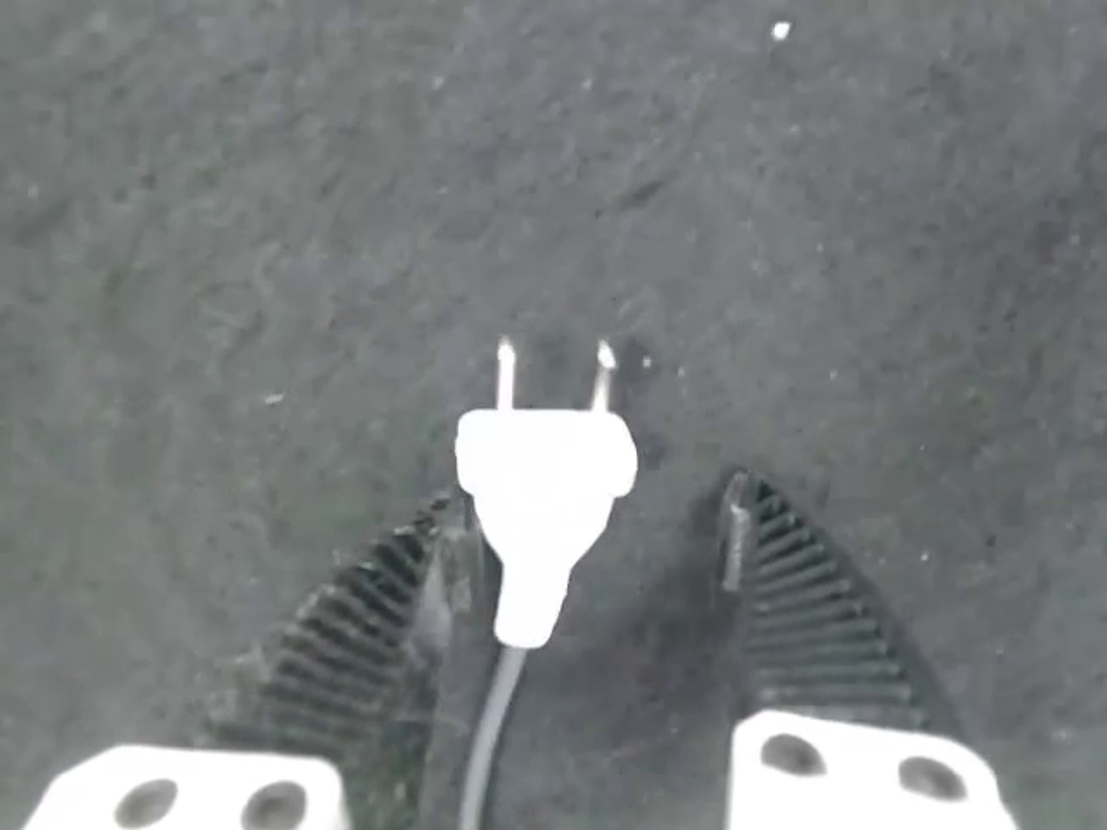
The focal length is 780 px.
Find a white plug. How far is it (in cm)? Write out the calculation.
Location: (543, 474)
Edge pixels: (475, 504), (635, 467)
Size in pixels = √((635 - 475)² + (504 - 467)²) = 164 px
Physical size ≈ 2.4 cm
Distance from the camera = focal length · physical size / size in pixels = 780 · 2.4 / 164 = 11.4 cm
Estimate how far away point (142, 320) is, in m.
0.108
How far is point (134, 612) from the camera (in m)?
0.124
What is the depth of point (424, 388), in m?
0.113
